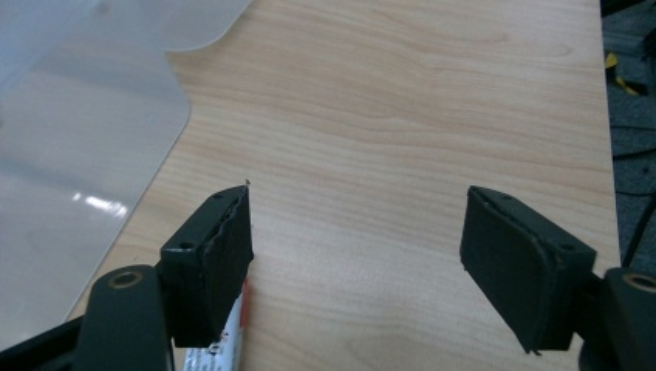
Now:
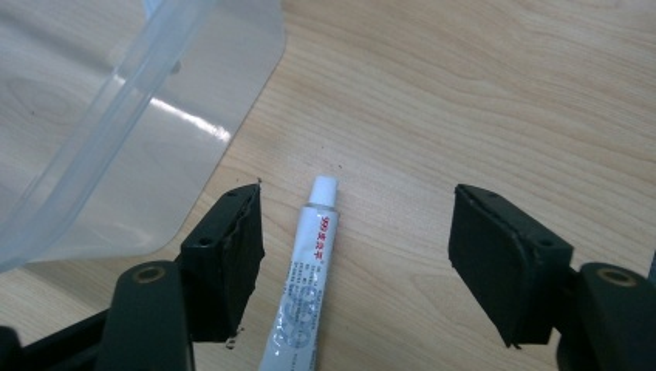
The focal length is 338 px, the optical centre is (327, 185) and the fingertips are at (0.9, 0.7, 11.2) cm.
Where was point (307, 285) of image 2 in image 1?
[208, 370]
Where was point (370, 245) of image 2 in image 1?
[293, 311]
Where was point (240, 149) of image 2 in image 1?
[140, 223]
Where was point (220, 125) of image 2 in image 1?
[117, 202]
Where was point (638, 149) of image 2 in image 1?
[565, 158]
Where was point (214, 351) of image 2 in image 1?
out of view
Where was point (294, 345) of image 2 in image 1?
out of view
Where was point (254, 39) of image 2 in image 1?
[156, 112]
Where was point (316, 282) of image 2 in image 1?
[219, 369]
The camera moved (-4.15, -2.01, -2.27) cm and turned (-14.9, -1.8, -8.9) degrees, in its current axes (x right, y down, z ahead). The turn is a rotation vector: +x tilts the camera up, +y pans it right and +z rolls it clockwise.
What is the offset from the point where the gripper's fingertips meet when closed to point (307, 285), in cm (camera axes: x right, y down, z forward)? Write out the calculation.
Match in image 1: (208, 370)
Lens distortion: small
With the camera's turn undone = (208, 370) rotated by (14.9, 1.8, 8.9) degrees = (212, 250)
Disparity in x = 212 - 307 = -95 px
Pixels from centre = 212 - 327 = -115 px
Depth = (focal length × move right - pixels from centre × move ahead) / disparity = (338 × (-4.15) - (-115) × (-2.27)) / (-95) = (-1402.7 - 261.05) / (-95) = -1663.75 / (-95) = 17.5 cm
Right of the camera = (x - centre x) × depth / focal length = (307 - 327) × 17.5 / 338 = -1.0 cm
Down from the camera = (y - centre y) × depth / focal length = (285 - 185) × 17.5 / 338 = 5.2 cm
From the fingertips = (right, down, depth) - fingertips = (-1.0, 5.2, 17.5) - (0.9, 0.7, 11.2) = (-1.9, 4.5, 6.3) cm
Would the fingertips close on that exact spot? no
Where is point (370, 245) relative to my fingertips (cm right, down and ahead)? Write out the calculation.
Match in image 1: (293, 311)
Lens distortion: small
With the camera's turn undone = (293, 311) rotated by (14.9, 1.8, 8.9) degrees = (294, 212)
Disparity in x = 294 - 370 = -76 px
Pixels from centre = 294 - 327 = -33 px
Depth = (focal length × move right - pixels from centre × move ahead) / disparity = (338 × (-4.15) - (-33) × (-2.27)) / (-76) = (-1402.7 - 74.91) / (-76) = -1477.61 / (-76) = 19.4 cm
Right of the camera = (x - centre x) × depth / focal length = (370 - 327) × 19.4 / 338 = 2.5 cm
Down from the camera = (y - centre y) × depth / focal length = (245 - 185) × 19.4 / 338 = 3.4 cm
From the fingertips = (right, down, depth) - fingertips = (2.5, 3.4, 19.4) - (0.9, 0.7, 11.2) = (1.6, 2.7, 8.2) cm
Would the fingertips close on that exact spot? no
